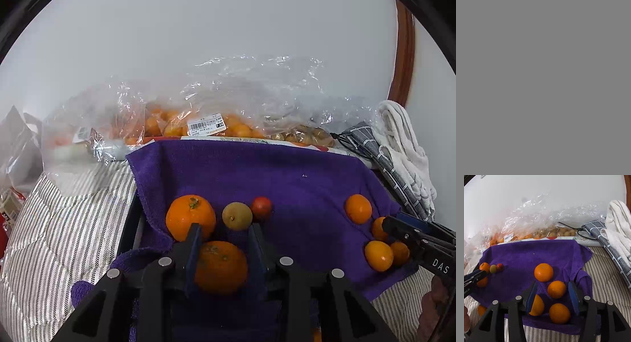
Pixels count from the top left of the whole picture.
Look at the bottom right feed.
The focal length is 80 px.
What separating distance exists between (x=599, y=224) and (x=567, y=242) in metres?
0.150

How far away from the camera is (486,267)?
7.79 inches

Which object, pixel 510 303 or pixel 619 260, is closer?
pixel 510 303

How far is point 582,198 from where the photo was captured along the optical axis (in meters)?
0.221

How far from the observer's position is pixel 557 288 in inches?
4.94

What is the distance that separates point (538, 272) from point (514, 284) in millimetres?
72

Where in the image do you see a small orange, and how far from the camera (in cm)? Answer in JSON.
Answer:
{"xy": [556, 289], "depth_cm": 12.5}

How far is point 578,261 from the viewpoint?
154 mm

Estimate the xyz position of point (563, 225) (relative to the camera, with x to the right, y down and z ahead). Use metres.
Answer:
(0.060, -0.122, 0.283)

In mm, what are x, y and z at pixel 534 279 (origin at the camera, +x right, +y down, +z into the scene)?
(-29, 46, 174)

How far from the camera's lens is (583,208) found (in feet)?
0.624

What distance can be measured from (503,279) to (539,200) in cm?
29.1

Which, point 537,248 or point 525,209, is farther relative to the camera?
point 525,209

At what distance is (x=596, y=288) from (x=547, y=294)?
0.342 ft

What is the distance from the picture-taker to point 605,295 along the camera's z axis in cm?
12.1

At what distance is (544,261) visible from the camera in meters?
0.209

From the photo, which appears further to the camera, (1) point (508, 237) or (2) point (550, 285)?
(1) point (508, 237)

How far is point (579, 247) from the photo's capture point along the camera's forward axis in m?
0.188
